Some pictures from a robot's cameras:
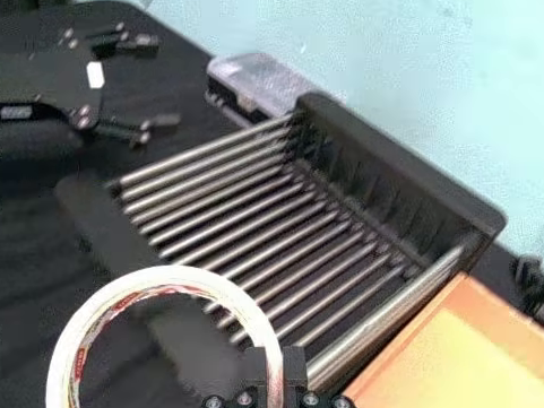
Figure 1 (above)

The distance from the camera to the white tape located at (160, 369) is 30.8 cm.
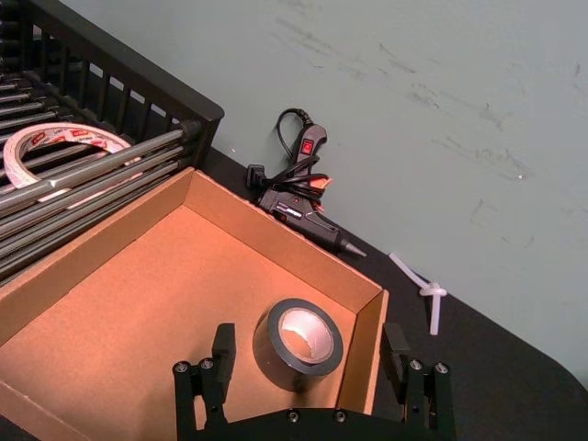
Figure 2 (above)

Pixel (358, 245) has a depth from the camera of 41.3 cm.
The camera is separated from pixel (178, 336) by 23.8 cm.
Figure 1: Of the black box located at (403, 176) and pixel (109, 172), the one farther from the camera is pixel (109, 172).
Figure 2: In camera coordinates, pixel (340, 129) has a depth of 37.0 cm.
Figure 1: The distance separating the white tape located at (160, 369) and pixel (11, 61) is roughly 23.6 cm.
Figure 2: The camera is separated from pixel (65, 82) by 33.2 cm.
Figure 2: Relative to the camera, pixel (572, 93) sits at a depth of 29.4 cm.
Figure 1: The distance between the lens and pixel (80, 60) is 31.9 cm.
